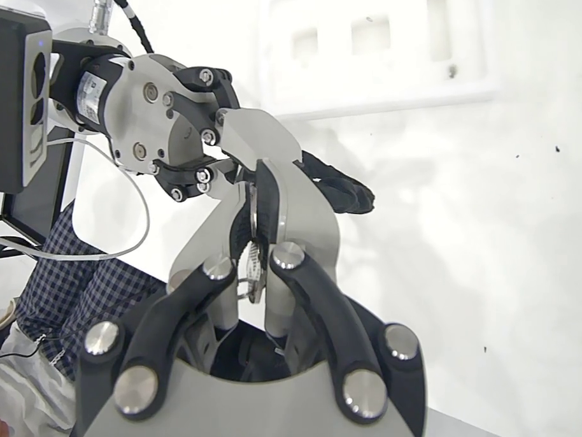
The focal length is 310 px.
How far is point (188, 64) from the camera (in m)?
0.57
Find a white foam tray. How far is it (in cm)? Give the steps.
Pixel: (374, 43)
Edges: (259, 41), (492, 15)
Span in the image = √((492 − 259)² + (41 − 15)²) = 234 px
True span ≈ 30.7 cm
Depth = focal length × true span ÷ span in the image = 310 × 30.7 ÷ 234 = 40.7 cm
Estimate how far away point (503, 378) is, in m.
0.35
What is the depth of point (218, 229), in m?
0.10
